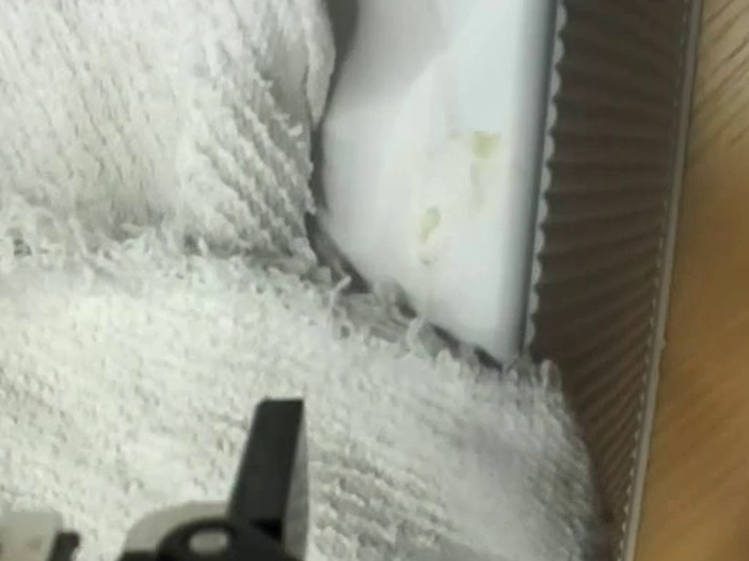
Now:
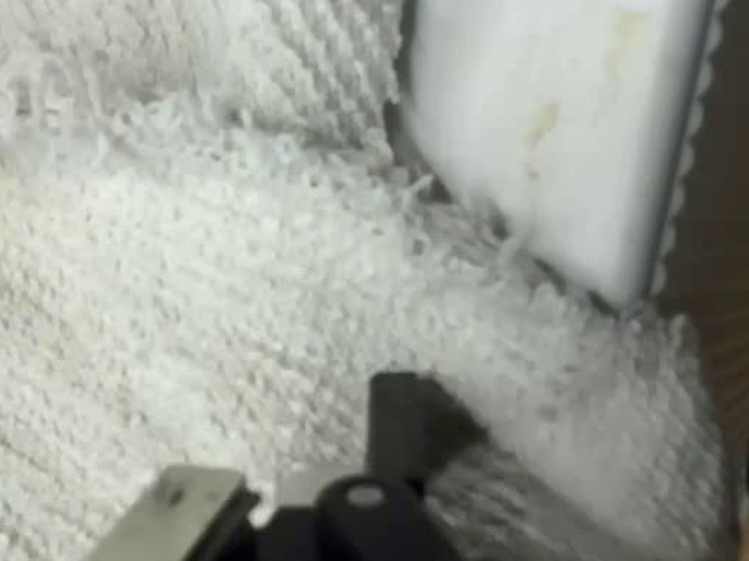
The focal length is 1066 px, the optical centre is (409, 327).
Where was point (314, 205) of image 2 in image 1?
[261, 306]
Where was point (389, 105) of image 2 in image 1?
[308, 216]
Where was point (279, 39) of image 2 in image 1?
[219, 180]
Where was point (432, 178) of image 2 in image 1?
[350, 275]
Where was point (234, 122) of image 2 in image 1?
[193, 250]
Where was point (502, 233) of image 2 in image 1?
[407, 311]
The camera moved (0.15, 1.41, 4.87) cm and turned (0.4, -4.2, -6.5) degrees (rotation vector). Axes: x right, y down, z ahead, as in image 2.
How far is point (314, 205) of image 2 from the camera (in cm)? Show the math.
In image 1: (261, 306)
Lens distortion: small
With the camera's turn undone = (261, 306) rotated by (-0.4, 4.2, 6.5) degrees = (343, 301)
Shift in y = 301 − 205 = 96 px
Pixels from centre = 301 − 327 = -26 px
Depth = (focal length × move down − pixels from centre × move ahead) ÷ shift = (1066 × 1.41 − (-26) × 4.87) ÷ 96 = (1503.06 − (-126.62)) ÷ 96 = 1629.68 ÷ 96 = 17.0 cm
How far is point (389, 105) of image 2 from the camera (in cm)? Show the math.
In image 1: (308, 216)
Lens distortion: small
With the camera's turn undone = (308, 216) rotated by (-0.4, 4.2, 6.5) degrees = (399, 218)
Shift in y = 218 − 105 = 113 px
Pixels from centre = 218 − 327 = -109 px
Depth = (focal length × move down − pixels from centre × move ahead) ÷ shift = (1066 × 1.41 − (-109) × 4.87) ÷ 113 = (1503.06 − (-530.83)) ÷ 113 = 2033.89 ÷ 113 = 18.0 cm
